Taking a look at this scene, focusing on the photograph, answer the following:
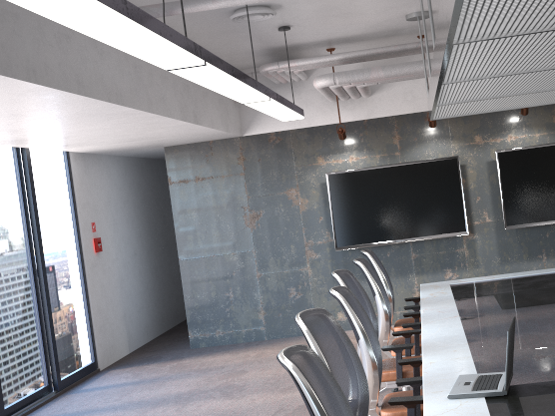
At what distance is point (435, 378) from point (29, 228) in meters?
6.05

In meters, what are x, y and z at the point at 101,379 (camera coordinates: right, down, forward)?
(-1.92, 1.89, 9.90)

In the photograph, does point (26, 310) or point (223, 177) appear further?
point (223, 177)

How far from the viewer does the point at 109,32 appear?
11.5 feet

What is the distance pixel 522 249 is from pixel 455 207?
0.97 meters

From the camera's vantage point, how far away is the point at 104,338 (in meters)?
10.7

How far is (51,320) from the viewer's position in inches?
370

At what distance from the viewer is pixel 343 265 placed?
10829mm

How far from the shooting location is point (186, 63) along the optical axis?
4.46 meters

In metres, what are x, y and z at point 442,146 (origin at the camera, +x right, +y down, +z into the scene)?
(2.00, -0.75, 10.59)

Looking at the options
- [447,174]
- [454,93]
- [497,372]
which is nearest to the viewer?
[497,372]

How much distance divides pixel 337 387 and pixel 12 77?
101 inches

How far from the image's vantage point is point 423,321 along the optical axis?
6.05 metres

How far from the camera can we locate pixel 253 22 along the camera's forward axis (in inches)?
321

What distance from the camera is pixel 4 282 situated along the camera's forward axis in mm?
8663

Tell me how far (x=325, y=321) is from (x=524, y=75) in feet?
7.88

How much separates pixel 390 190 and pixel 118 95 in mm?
4821

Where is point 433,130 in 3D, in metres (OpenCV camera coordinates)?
(1.89, -0.94, 10.60)

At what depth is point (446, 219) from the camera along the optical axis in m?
10.5

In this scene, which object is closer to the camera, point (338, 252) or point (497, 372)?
point (497, 372)

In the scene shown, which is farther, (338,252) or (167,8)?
(338,252)

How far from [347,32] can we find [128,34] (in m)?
5.90

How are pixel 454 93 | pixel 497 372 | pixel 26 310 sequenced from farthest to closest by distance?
pixel 26 310 → pixel 454 93 → pixel 497 372
